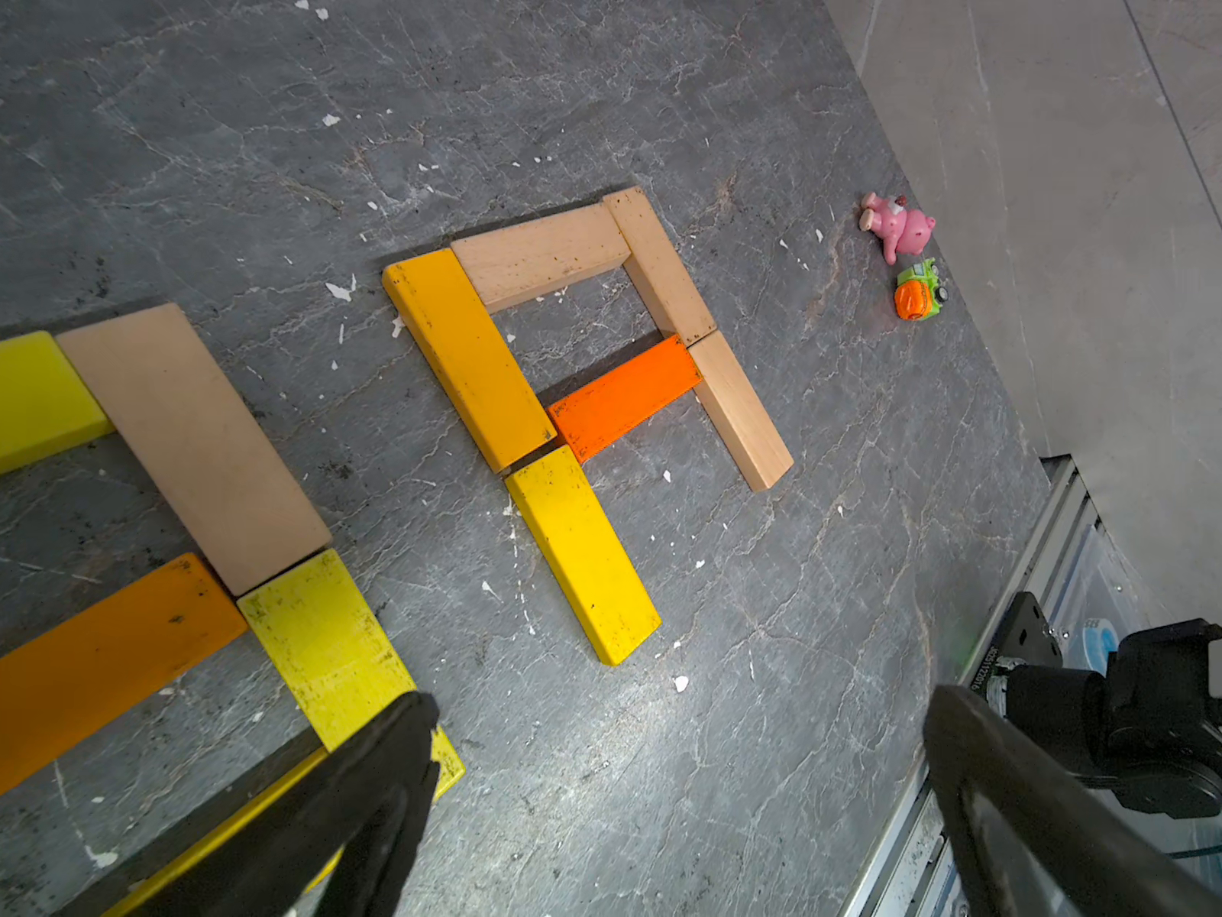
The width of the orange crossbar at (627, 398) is 2.8 cm.
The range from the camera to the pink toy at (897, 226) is 43.7 cm.
